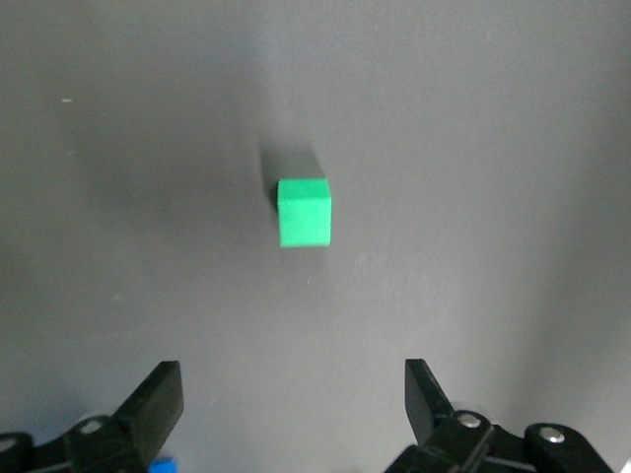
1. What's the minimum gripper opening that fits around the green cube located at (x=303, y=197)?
0.036 m
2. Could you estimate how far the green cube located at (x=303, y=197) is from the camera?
0.260 m
